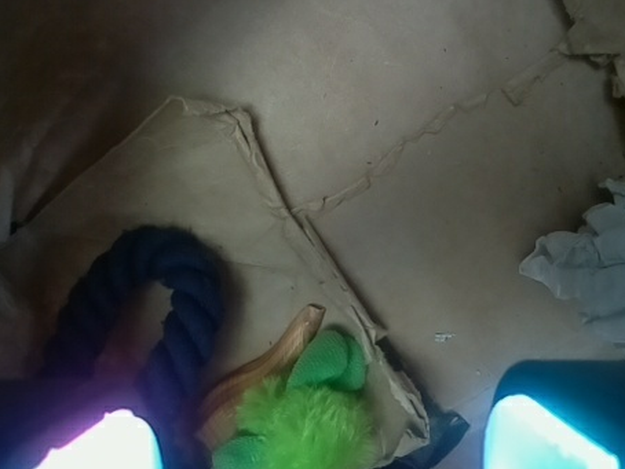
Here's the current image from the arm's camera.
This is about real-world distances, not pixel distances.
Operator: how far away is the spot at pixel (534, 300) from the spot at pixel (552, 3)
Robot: about 9.8 centimeters
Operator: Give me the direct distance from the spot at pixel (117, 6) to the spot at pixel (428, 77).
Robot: about 10.2 centimeters
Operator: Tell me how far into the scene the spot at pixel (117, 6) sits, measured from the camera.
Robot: about 14.0 centimeters
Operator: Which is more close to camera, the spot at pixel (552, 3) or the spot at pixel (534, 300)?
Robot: the spot at pixel (552, 3)
